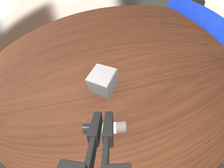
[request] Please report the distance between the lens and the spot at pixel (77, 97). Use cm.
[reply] 14.6 cm
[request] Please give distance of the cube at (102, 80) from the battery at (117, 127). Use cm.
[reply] 5.7 cm
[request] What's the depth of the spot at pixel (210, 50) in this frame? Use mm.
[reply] 198 mm
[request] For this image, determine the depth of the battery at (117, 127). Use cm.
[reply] 10.4 cm
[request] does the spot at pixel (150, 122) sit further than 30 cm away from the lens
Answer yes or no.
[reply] no
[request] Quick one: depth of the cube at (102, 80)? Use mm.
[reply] 121 mm
